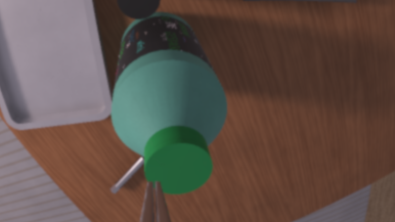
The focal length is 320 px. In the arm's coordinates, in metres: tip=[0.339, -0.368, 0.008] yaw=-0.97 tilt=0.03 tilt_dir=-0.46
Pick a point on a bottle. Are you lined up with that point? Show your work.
Bottle: pixel (168, 102)
Going straight down, the gripper lands at: (152, 167)
Gap right in the picture: about 0.008 m
Gap up in the picture: about 0.017 m
Picture right, in the arm's axes = (cos(yaw), sin(yaw)) = (cos(-0.97), sin(-0.97)) = (0.565, -0.825)
Picture up, in the arm's axes = (-sin(yaw), cos(yaw)) = (0.825, 0.565)
Move = gap right * picture right + gap up * picture up = 0.008 * (0.565, -0.825) + 0.017 * (0.825, 0.565) = (0.019, 0.003) m
Goal = tip + move = (0.339, -0.368) + (0.019, 0.003) = (0.358, -0.365) m
Distance to move = sqrt(0.019^2 + 0.003^2) = 0.019 m
Lined up (within 0.02 m)? 0.019 < 0.02, so yes
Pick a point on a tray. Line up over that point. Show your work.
Tray: pixel (40, 30)
Going straight down, the gripper lands at: (152, 167)
Gap right in the picture: about -0.089 m
Gap up in the picture: about 0.021 m
Picture right, in the arm's axes = (cos(yaw), sin(yaw)) = (cos(-0.97), sin(-0.97)) = (0.565, -0.825)
Picture up, in the arm's axes = (-sin(yaw), cos(yaw)) = (0.825, 0.565)
Move = gap right * picture right + gap up * picture up = -0.089 * (0.565, -0.825) + 0.021 * (0.825, 0.565) = (-0.033, 0.085) m
Goal = tip + move = (0.339, -0.368) + (-0.033, 0.085) = (0.306, -0.283) m
Distance to move = sqrt((-0.033)^2 + 0.085^2) = 0.091 m
Lined up to begin with (within 0.02 m)? 0.091 >= 0.02, so no
